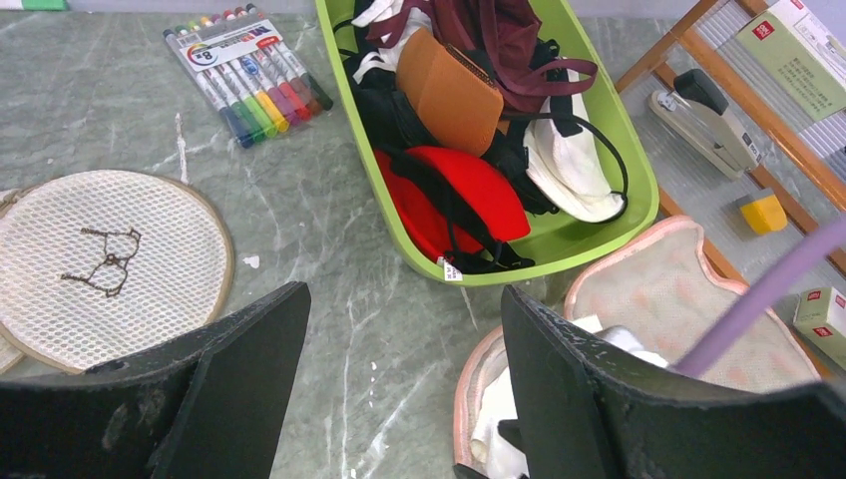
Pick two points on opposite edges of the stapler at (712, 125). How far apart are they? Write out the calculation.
Real size ≈ 13.7 cm
Opposite edges: (673, 86), (754, 167)
Apparent size = √((754 − 673)² + (167 − 86)²) = 115 px
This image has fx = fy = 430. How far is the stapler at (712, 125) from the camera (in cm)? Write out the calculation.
Distance = focal length × real size / apparent size = 430 × 13.7 / 115 = 51.2 cm
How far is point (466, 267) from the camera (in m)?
0.334
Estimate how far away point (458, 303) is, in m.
0.404
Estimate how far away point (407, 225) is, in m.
0.334
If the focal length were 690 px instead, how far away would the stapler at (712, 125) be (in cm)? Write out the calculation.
Distance = focal length × real size / apparent size = 690 × 13.7 / 115 = 82.2 cm
